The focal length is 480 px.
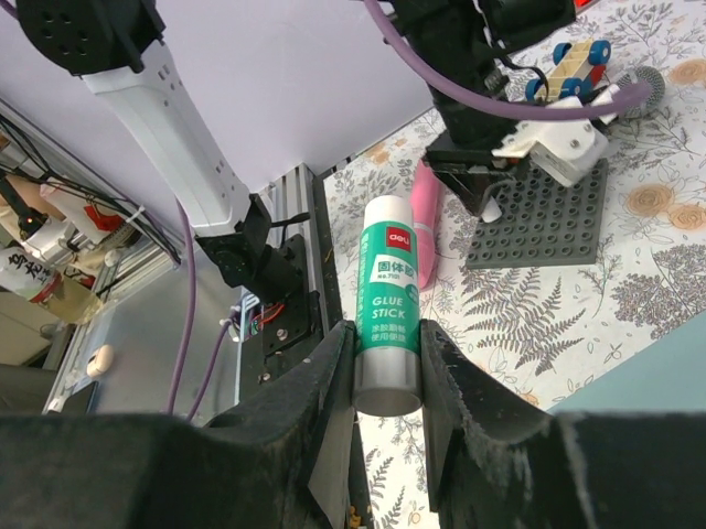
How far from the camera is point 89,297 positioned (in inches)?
40.93

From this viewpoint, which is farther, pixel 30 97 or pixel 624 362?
pixel 30 97

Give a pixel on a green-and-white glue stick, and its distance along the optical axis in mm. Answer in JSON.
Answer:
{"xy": [389, 287], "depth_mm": 141}

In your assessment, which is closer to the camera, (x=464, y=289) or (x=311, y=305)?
(x=464, y=289)

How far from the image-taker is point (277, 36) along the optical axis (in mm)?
738

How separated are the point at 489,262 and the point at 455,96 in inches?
8.00

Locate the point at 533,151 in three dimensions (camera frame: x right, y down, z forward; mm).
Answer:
(143, -90, 368)

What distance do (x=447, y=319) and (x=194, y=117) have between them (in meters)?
0.31

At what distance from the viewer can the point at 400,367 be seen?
0.12 metres

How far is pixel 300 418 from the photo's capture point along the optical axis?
2.91 inches

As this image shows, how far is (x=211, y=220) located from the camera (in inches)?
20.87

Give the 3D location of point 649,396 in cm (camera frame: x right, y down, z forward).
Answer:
(21.2, 9.4, 32.2)

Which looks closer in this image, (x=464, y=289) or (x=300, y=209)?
(x=464, y=289)

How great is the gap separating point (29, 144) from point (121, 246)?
1.224ft

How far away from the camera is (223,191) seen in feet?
1.69

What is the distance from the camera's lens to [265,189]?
0.91 meters

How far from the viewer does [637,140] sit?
46.6 cm

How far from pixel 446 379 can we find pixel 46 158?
0.90 m
